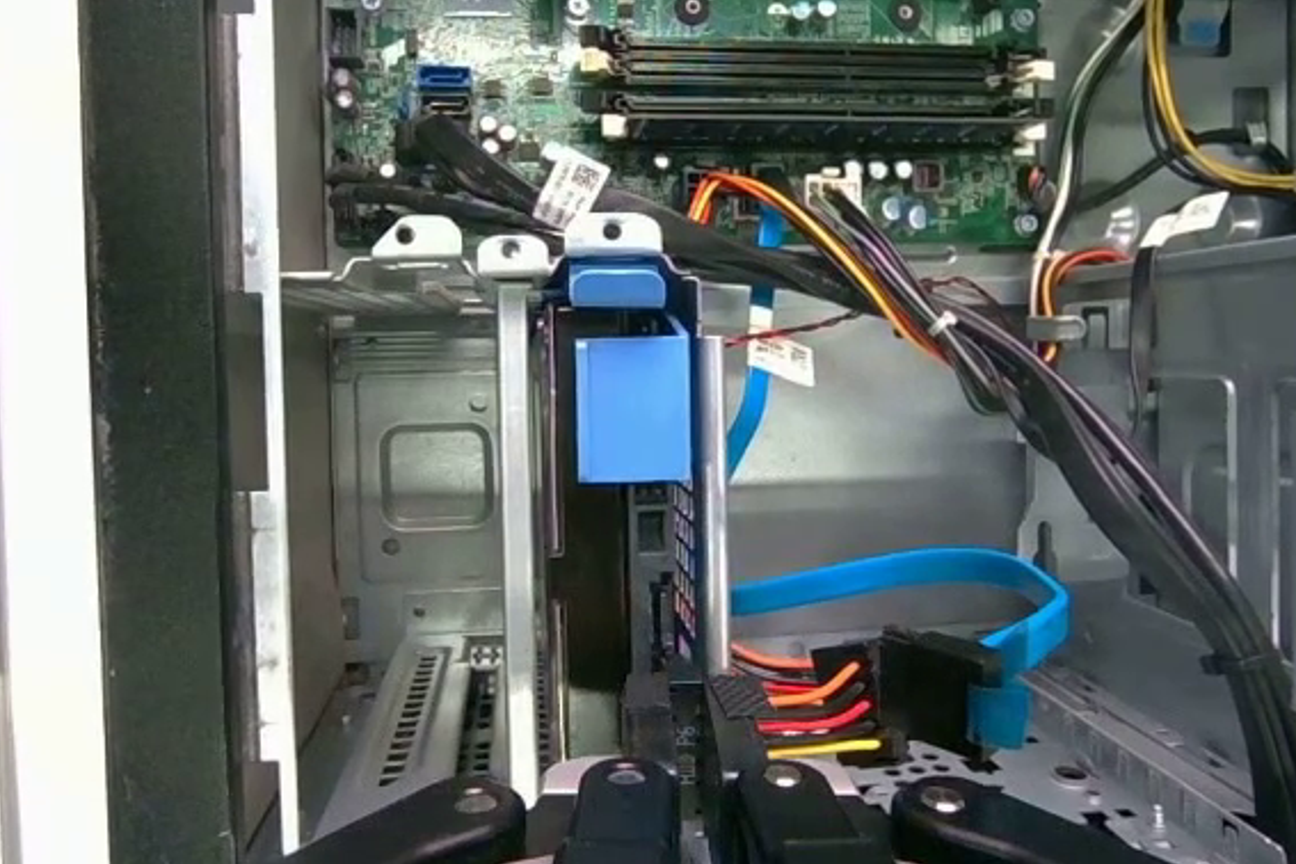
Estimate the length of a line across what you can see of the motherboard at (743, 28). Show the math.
Actual size: about 24.4 cm
Edge pixels: (325, 28), (1036, 28)
Size in the image = 1036 - 325 = 711 px
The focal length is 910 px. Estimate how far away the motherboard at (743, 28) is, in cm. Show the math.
Distance = focal length * actual size / size in the image = 910 * 24.4 / 711 = 31.2 cm
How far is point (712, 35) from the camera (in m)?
0.307
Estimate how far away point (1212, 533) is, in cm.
24.7
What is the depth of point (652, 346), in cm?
16.4
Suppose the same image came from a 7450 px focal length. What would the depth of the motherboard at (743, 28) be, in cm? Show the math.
Distance = focal length * actual size / size in the image = 7450 * 24.4 / 711 = 255.7 cm
